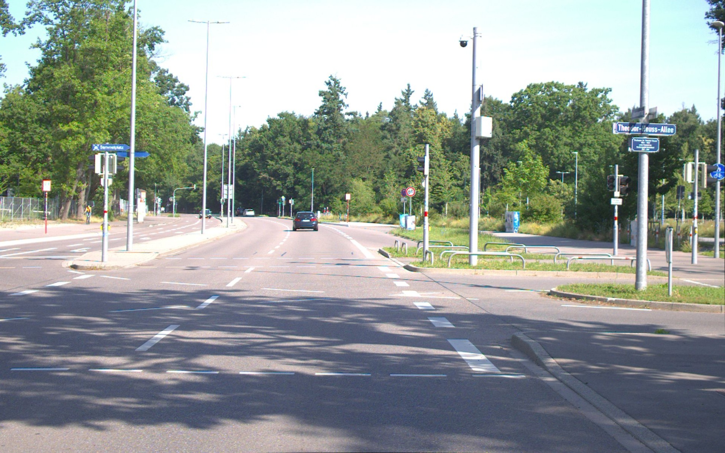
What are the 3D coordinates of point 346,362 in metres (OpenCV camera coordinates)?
(-0.14, 1.40, 12.99)

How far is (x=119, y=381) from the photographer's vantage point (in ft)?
37.3

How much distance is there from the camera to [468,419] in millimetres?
9414

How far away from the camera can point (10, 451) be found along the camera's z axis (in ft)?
26.3

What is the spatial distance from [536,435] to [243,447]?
204 cm

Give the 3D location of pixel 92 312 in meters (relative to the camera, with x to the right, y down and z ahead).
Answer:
(-3.89, 1.30, 18.80)

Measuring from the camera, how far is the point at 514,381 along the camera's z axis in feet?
38.5

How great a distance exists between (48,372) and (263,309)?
7.76 metres

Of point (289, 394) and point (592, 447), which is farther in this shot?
point (289, 394)

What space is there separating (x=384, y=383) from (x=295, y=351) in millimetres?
2592

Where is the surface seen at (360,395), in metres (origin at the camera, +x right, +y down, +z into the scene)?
(0.00, 1.43, 10.78)

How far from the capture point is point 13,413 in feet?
31.5

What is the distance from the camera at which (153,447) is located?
831 centimetres

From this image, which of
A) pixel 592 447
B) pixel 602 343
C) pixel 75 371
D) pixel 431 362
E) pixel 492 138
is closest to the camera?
pixel 592 447

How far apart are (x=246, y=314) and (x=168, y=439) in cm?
1008

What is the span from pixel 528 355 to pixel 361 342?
2.09 meters

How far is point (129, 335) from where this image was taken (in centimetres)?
1543

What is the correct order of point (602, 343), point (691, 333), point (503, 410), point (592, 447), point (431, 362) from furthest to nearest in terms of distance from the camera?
point (691, 333)
point (602, 343)
point (431, 362)
point (503, 410)
point (592, 447)

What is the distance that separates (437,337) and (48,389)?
20.2 ft

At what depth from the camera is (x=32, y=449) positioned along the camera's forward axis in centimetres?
812

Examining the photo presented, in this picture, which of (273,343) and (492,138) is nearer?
(273,343)

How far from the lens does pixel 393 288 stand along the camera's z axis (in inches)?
990

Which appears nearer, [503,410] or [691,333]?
[503,410]
